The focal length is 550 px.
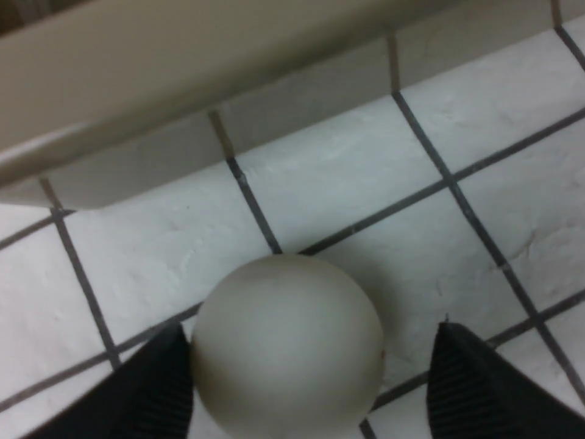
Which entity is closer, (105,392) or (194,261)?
(105,392)

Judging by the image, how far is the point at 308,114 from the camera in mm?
140

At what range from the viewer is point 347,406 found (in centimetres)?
10.9

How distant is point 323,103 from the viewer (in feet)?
0.444

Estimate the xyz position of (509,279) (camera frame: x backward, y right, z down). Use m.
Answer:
(-0.138, 0.055, 0.015)

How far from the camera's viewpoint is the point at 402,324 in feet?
0.449

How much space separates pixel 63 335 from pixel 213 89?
105 millimetres

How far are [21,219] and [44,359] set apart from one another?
0.040 m

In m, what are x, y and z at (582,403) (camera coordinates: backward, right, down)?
(-0.128, 0.068, 0.043)

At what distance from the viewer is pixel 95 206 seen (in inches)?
5.80

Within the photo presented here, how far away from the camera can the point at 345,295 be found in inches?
4.47

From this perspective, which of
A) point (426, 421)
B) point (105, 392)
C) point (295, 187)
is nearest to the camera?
point (105, 392)

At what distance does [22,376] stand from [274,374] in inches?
2.93

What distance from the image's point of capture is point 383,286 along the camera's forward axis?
14.0 cm

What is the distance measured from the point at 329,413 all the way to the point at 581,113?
107 mm

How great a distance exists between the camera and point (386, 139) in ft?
0.500

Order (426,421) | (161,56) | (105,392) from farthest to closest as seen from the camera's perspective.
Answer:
(426,421), (105,392), (161,56)

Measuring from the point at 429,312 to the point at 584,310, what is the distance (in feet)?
0.122

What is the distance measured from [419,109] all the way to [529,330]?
65 millimetres

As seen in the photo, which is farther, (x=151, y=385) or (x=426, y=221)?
(x=426, y=221)

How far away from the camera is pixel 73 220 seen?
0.153 meters

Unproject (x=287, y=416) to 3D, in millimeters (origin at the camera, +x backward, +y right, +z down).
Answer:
(-106, -1, 38)

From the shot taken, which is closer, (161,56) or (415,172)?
(161,56)
